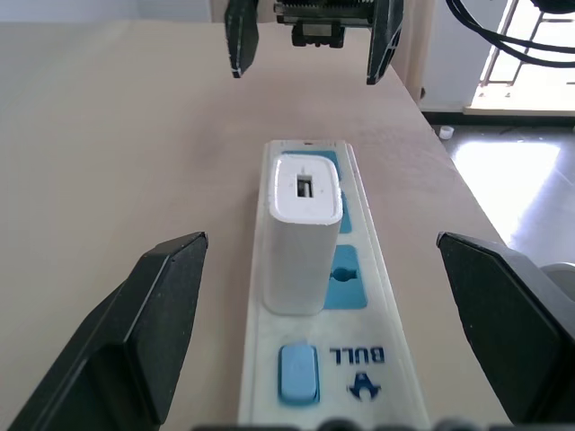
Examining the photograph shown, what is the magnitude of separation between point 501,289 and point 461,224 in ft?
0.526

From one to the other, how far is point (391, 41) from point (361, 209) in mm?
82

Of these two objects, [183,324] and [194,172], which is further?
[194,172]

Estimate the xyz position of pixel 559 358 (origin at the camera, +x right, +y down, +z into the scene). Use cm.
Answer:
(4.7, 2.4, 6.0)

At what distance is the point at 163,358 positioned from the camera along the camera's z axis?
0.071m

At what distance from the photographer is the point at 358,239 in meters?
0.161

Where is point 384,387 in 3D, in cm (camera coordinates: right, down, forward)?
(3.1, 5.4, 11.1)

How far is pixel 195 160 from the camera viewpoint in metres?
0.270

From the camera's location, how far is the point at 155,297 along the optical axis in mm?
69

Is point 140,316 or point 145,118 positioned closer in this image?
point 140,316

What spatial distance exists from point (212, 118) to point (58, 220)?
6.25 inches

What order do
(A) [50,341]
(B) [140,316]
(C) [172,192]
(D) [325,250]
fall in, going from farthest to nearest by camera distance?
1. (C) [172,192]
2. (A) [50,341]
3. (D) [325,250]
4. (B) [140,316]

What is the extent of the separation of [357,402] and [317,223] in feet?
0.185

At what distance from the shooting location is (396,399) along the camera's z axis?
0.109 m

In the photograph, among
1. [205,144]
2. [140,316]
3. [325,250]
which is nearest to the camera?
[140,316]

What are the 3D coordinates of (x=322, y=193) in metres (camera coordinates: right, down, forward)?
(0.011, -0.008, 0.114)

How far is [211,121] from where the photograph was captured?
0.318 m

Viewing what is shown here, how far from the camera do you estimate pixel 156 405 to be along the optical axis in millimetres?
67

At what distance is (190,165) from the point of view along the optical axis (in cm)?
26.5

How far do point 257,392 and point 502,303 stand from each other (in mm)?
76

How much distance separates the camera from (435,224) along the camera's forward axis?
220 mm

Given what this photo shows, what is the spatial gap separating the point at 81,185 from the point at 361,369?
22.3 centimetres

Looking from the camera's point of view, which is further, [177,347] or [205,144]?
[205,144]
